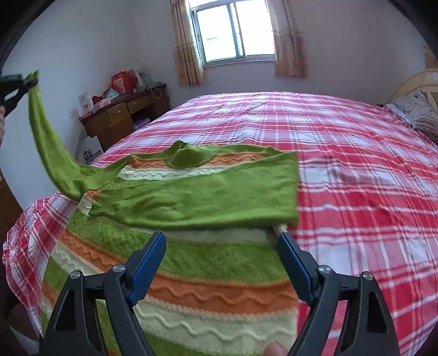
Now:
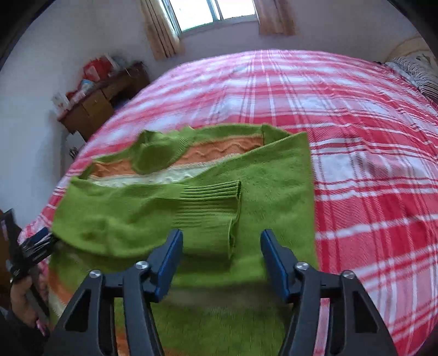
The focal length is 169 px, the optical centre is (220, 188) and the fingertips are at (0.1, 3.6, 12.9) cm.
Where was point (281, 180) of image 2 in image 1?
[277, 175]
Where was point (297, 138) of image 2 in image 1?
[290, 154]
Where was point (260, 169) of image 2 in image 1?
[264, 170]
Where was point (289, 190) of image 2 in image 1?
[282, 181]
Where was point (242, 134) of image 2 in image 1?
[254, 151]
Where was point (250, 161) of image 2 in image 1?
[257, 165]
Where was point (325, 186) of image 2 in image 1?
[306, 184]
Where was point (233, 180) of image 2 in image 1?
[246, 174]
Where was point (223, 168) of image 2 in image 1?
[238, 168]
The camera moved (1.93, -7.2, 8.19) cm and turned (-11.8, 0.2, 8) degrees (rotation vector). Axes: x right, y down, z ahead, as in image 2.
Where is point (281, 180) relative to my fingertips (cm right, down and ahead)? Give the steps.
Match in image 1: (277, 175)
Lens distortion: small
Without the rotation = (277, 175) rotated by (11.8, -0.2, -8) degrees = (274, 131)
Shift in y = 131 - 180 = -49 px
Pixels from centre = 131 - 188 = -57 px
Depth = (focal length × move down - pixels from centre × move ahead) / shift = (169 × (-7.2) - (-57) × 8.19) / (-49) = (-1216.8 - (-466.83)) / (-49) = -749.97 / (-49) = 15.3 cm
Right of the camera ≈ 5.9 cm
Down from the camera ≈ -0.8 cm
Offset = (right, down, depth) - fingertips = (5.9, -0.8, 15.3) - (0.1, 3.6, 12.9) = (5.8, -4.4, 2.4) cm
Would the fingertips close on that exact spot? no
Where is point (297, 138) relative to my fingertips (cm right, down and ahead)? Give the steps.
Match in image 1: (290, 154)
Lens distortion: large, but it has little effect on this depth
Without the rotation = (290, 154) rotated by (11.8, -0.2, -8) degrees = (286, 105)
Shift in y = 105 - 138 = -33 px
Pixels from centre = 105 - 188 = -83 px
Depth = (focal length × move down - pixels from centre × move ahead) / shift = (169 × (-7.2) - (-83) × 8.19) / (-33) = (-1216.8 - (-679.77)) / (-33) = -537.03 / (-33) = 16.3 cm
Right of the camera ≈ 8.3 cm
Down from the camera ≈ -5.5 cm
Offset = (right, down, depth) - fingertips = (8.3, -5.5, 16.3) - (0.1, 3.6, 12.9) = (8.2, -9.1, 3.4) cm
Would the fingertips close on that exact spot? no
